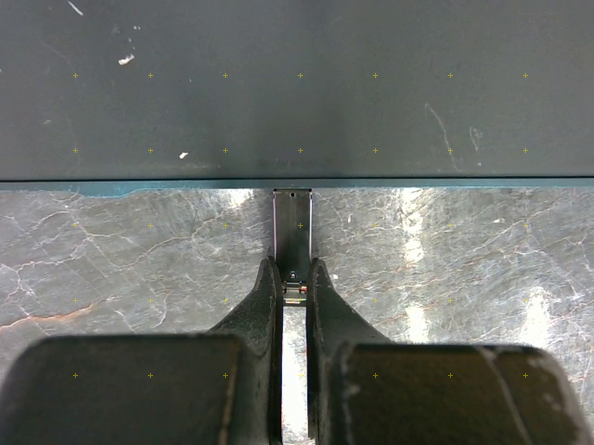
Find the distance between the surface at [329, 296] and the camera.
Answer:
0.10m.
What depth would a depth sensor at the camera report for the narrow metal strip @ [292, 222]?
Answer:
0.14m.
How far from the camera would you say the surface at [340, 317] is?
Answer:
0.09m.
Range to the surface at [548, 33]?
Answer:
0.08m.
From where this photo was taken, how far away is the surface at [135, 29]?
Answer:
0.08m.
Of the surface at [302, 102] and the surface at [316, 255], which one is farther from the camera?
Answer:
The surface at [316, 255].
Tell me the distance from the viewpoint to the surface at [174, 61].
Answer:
0.08m.
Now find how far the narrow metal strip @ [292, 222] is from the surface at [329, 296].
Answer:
0.04m.
